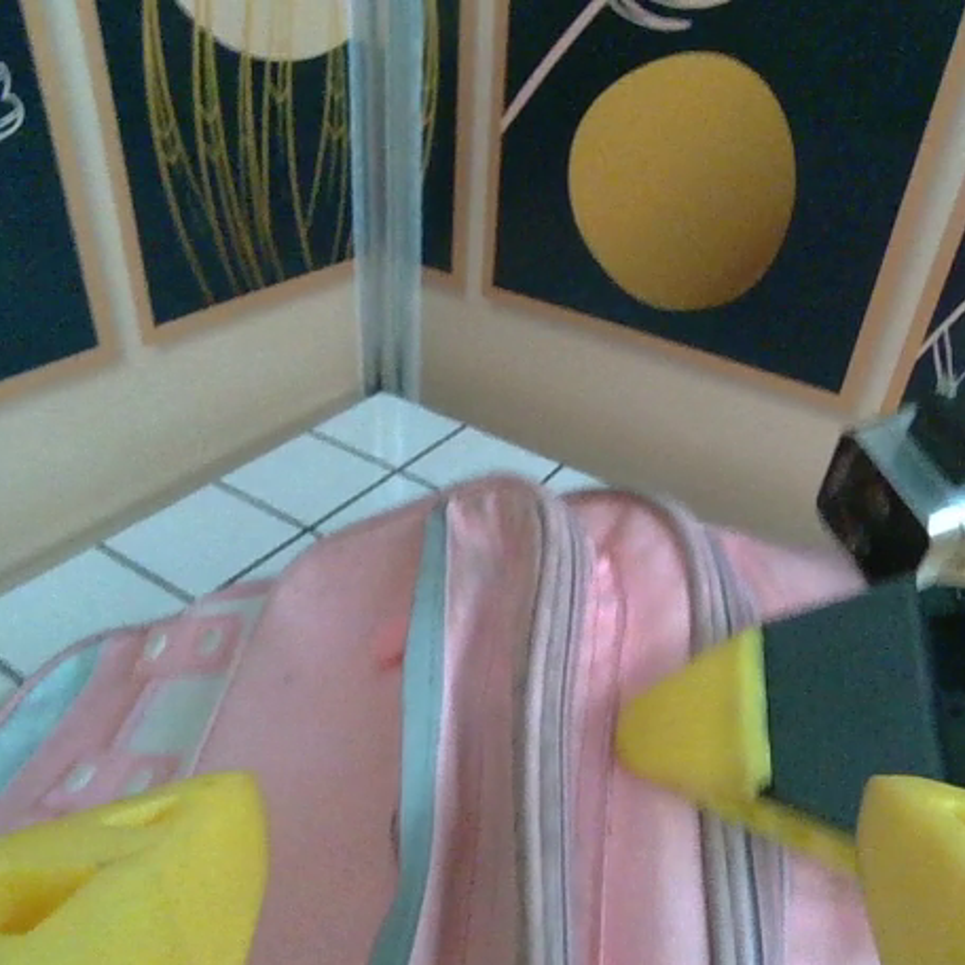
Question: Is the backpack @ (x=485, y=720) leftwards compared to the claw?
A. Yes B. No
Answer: A

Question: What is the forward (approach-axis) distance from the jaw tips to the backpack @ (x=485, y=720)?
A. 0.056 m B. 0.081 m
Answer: B

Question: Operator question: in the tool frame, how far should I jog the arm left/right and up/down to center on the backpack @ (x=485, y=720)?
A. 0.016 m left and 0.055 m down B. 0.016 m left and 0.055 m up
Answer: A

